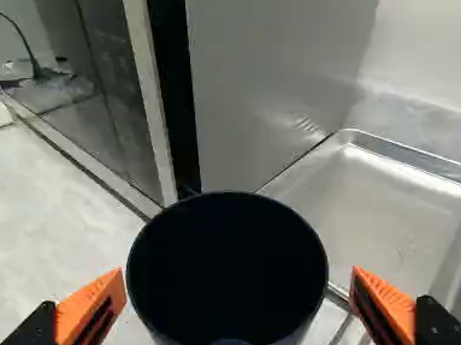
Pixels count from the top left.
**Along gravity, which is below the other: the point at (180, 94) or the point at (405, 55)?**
The point at (405, 55).

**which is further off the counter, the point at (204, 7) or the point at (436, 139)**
The point at (204, 7).

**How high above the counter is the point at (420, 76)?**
0.096 m.

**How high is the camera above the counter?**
0.272 m.

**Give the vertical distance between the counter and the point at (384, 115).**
0.034 m.

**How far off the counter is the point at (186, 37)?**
0.218 m.

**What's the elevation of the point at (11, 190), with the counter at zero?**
0.000 m.

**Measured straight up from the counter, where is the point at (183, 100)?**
0.179 m.

